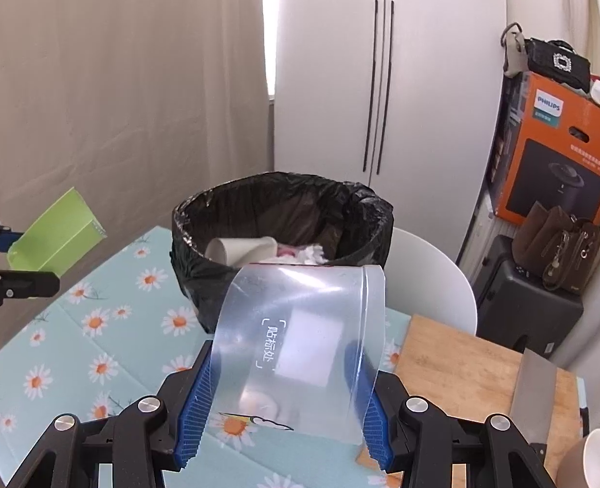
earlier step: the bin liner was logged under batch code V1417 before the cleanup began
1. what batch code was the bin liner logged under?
the bin liner was logged under batch code V1417.
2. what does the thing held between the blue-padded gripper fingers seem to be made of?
it looks like it's made of clear plastic.
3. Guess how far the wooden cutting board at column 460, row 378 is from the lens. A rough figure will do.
0.34 meters.
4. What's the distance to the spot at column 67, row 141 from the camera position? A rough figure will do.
0.54 meters.
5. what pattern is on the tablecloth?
white daisies with orange centers
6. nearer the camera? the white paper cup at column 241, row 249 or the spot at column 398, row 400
The spot at column 398, row 400.
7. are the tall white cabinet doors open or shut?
they're shut
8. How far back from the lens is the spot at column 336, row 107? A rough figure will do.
1.22 meters.
